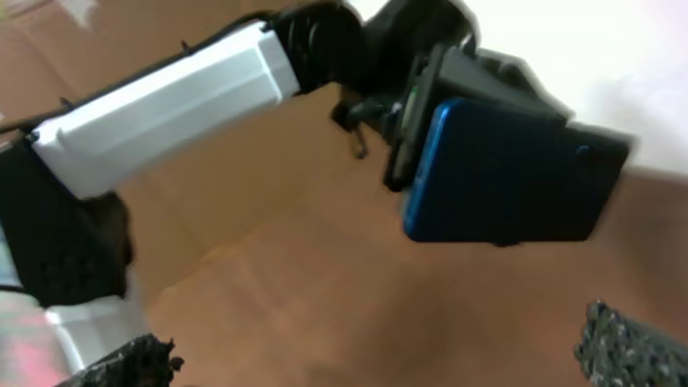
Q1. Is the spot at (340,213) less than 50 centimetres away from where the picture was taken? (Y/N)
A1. N

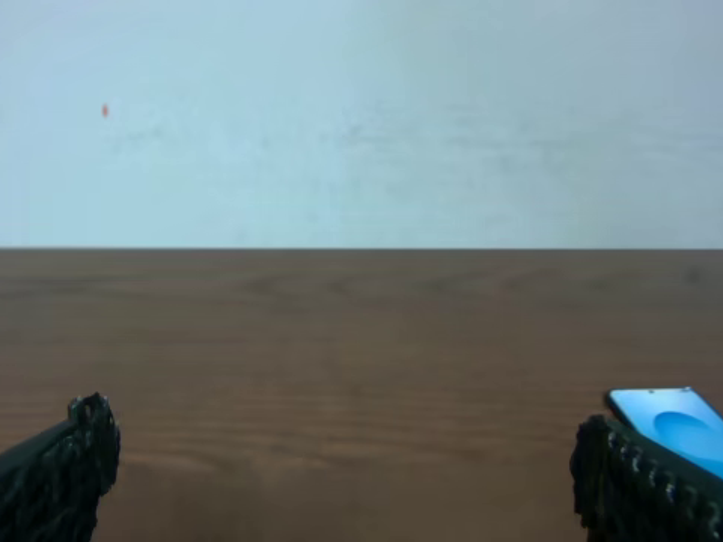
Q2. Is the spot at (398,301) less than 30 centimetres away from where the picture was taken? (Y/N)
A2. N

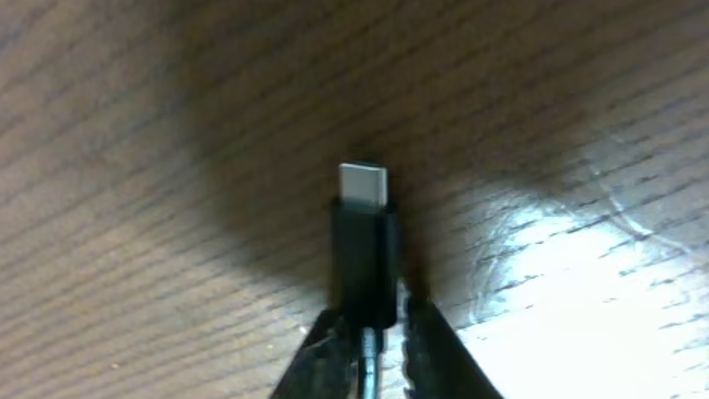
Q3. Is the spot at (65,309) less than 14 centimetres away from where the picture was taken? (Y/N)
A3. Y

